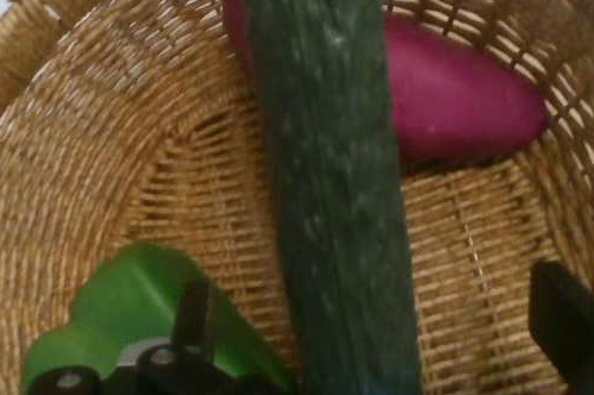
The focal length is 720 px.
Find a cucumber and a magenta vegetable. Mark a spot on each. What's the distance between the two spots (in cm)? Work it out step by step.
Cucumber: pixel (330, 126), depth: about 18.5 cm
Magenta vegetable: pixel (461, 96), depth: about 22.6 cm
Difference in the image plane: about 4.8 cm
Depth difference = 22.6 - 18.5 = 4.1 cm
Distance = sqrt(difference in the image plane^2 + depth difference^2) = sqrt(4.8^2 + 4.1^2) = 6.3 cm
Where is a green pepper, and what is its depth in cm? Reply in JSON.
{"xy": [133, 299], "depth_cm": 21.8}
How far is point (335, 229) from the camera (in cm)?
19.0
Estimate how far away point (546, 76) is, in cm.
22.4
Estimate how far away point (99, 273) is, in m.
0.229
